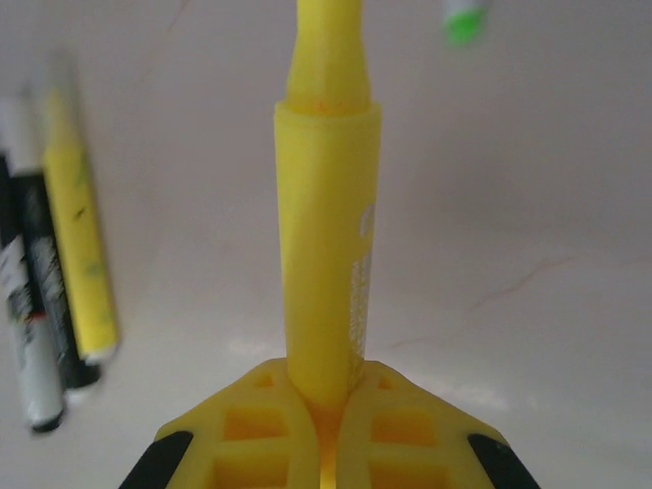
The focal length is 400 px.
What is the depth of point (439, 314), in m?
0.144
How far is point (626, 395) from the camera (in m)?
0.130
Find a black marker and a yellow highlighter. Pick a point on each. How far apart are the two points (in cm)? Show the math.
Black marker: at (79, 376), depth ≈ 19.2 cm
Yellow highlighter: at (66, 170), depth ≈ 17.2 cm
Gap in the image plane ≈ 9.6 cm
Depth gap = 19.2 - 17.2 = 2.0 cm
Distance = √(gap in the image plane² + depth gap²) = √(9.6² + 2.0²) = 9.8 cm
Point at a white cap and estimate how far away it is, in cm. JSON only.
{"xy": [21, 147], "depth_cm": 17.6}
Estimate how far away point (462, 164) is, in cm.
13.3
